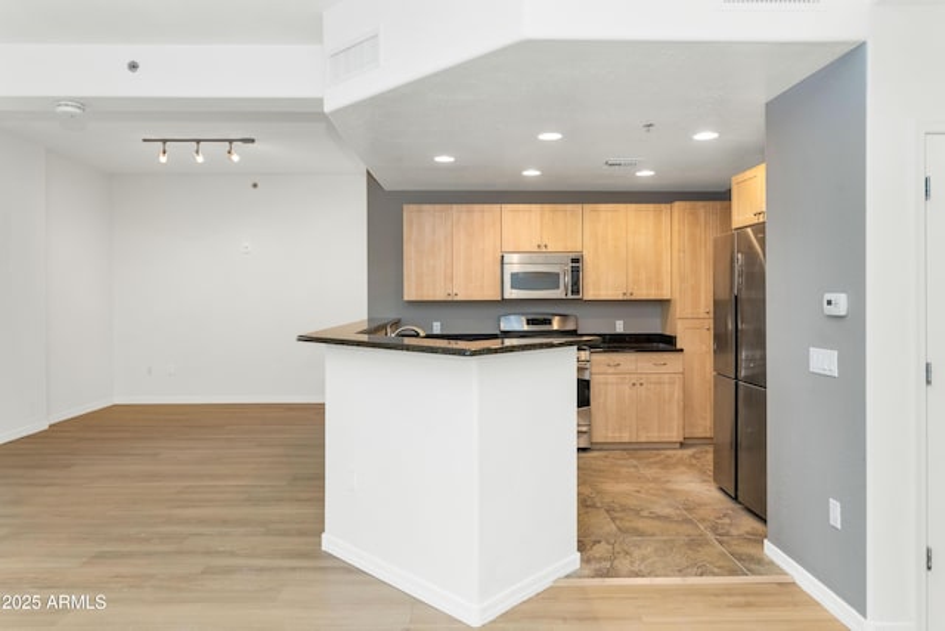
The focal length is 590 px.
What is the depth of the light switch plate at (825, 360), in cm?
263.7
